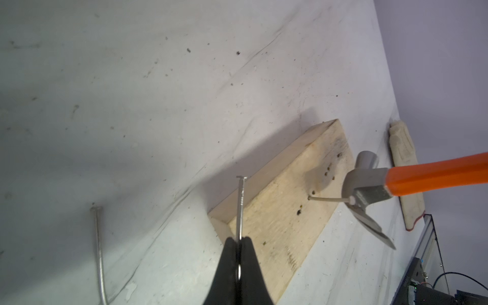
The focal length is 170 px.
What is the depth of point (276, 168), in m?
0.179
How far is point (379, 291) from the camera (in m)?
0.317
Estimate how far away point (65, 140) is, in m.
0.114
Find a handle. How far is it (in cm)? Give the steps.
Pixel: (426, 177)
Edges: (435, 162), (439, 188)
Size in the image = sqrt((439 - 435)^2 + (188 - 162)^2) = 26 px
Actual size: about 2.0 cm
Depth = focal length * actual size / size in the image = 170 * 2.0 / 26 = 13.1 cm
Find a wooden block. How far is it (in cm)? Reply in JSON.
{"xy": [285, 220], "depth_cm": 15.8}
